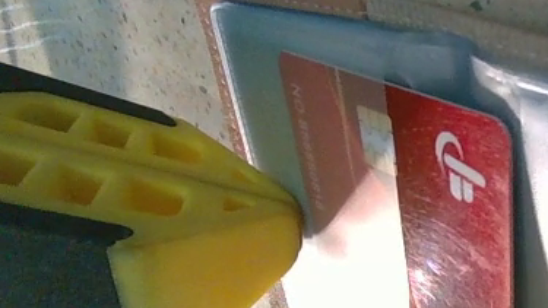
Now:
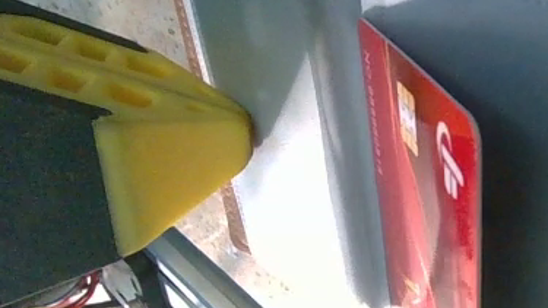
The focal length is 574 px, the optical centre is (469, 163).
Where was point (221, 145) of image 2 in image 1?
[266, 249]
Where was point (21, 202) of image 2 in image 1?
out of view
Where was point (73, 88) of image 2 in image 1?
[85, 198]
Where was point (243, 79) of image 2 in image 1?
[288, 167]
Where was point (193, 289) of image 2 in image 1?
out of view
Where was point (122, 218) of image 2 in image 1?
out of view
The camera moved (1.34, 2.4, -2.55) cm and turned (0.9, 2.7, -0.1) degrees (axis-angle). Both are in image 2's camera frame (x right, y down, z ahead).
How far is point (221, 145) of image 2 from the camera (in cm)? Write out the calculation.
In image 1: (266, 249)
Lens distortion: small
Without the rotation = (266, 249) rotated by (-0.9, -2.7, 0.1) degrees = (234, 260)
Shift in y = 260 - 145 = 115 px
Pixels from centre = 260 - 163 = 97 px
Depth = (focal length * move down - pixels from centre * move ahead) / shift = (574 * 2.4 - 97 * (-2.55)) / 115 = (1377.6 - (-247.35)) / 115 = 1624.95 / 115 = 14.1 cm
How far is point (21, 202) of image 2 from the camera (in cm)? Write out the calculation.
In image 1: out of view, so can't triangulate
Depth: about 11.6 cm
